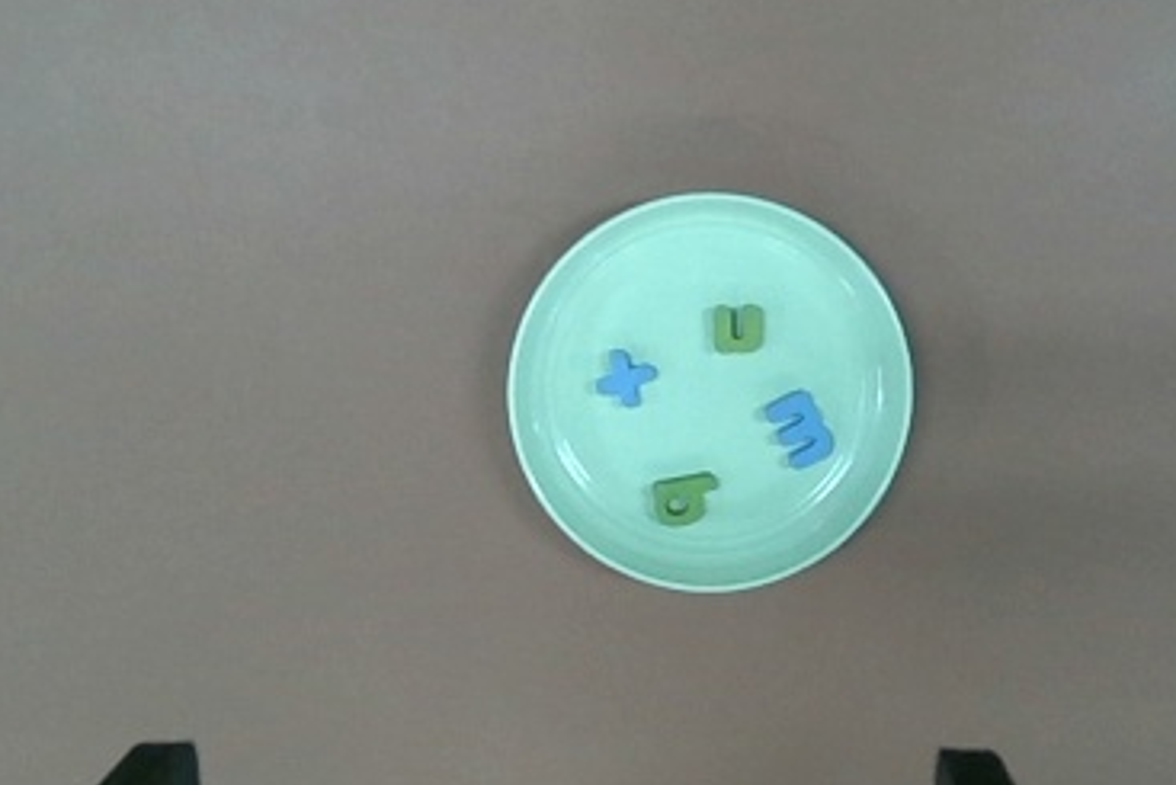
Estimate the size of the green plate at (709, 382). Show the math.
Actual span: about 19.9 cm
Opposite edges: (511, 392), (911, 392)
Span in pixels = 911 - 511 = 400 px
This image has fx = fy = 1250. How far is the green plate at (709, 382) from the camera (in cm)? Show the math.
Depth = focal length * actual span / span in pixels = 1250 * 19.9 / 400 = 62.2 cm
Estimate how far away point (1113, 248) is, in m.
0.632
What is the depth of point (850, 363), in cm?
63.1
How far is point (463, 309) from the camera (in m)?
0.634
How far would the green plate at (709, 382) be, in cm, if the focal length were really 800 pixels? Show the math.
Depth = focal length * actual span / span in pixels = 800 * 19.9 / 400 = 39.8 cm
